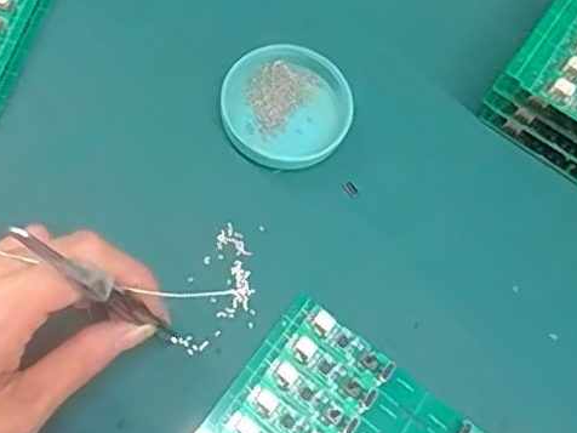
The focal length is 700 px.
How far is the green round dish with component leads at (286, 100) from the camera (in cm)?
35.6
